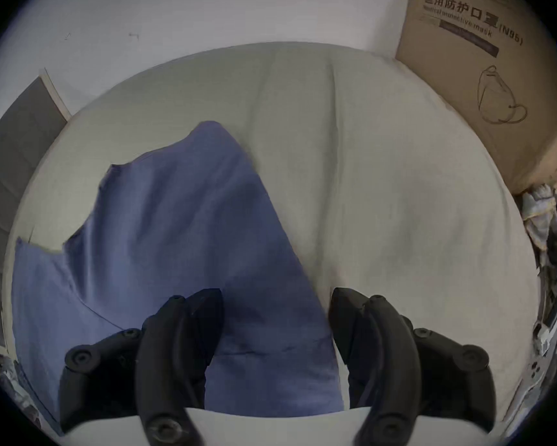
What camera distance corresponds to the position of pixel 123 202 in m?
0.13

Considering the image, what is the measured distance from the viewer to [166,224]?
0.410ft

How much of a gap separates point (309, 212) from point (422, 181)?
12.0 centimetres

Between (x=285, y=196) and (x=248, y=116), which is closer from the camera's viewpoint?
(x=285, y=196)

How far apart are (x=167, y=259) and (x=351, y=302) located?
4.84 inches

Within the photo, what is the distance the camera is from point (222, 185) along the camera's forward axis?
0.13m

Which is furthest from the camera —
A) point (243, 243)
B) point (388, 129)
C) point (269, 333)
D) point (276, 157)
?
point (388, 129)

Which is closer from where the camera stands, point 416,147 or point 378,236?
point 378,236

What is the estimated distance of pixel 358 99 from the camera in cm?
19.5

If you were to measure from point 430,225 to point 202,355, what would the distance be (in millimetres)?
182

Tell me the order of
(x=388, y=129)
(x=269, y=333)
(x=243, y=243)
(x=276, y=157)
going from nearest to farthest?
(x=269, y=333) → (x=243, y=243) → (x=276, y=157) → (x=388, y=129)

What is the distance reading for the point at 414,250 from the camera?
4.36 inches

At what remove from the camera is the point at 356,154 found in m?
0.15

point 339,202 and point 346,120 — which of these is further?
point 346,120

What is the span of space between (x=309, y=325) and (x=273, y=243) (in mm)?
56

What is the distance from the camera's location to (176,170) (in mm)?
139

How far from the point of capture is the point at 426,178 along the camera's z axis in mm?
138

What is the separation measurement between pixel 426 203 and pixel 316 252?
0.11 metres

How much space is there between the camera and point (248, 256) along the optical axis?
0.12m

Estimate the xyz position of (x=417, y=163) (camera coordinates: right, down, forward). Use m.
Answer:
(0.143, -0.059, 0.146)

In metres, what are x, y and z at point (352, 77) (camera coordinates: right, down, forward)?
(0.128, -0.247, 0.232)

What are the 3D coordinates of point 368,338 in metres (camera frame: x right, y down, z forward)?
(0.039, 0.051, 0.064)

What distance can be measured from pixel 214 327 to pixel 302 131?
0.17 metres
